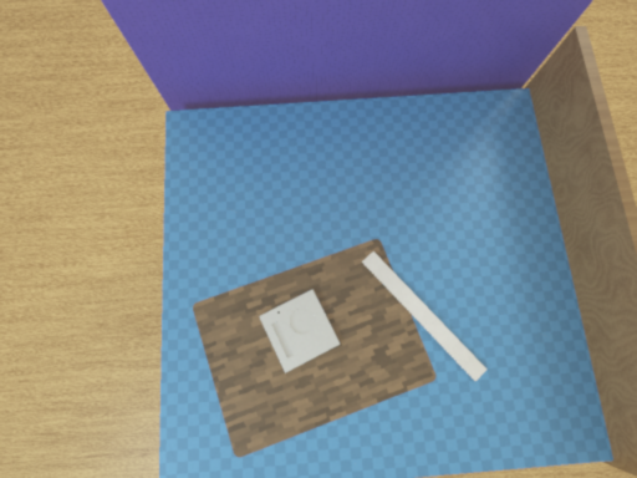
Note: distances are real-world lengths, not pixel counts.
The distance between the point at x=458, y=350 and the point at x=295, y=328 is 11.8 in.
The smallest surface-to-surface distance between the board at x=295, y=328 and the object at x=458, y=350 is 4.3 in.
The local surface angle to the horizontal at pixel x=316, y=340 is 0 degrees.
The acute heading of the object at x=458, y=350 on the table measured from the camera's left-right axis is 48 degrees.
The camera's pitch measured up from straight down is 14 degrees.
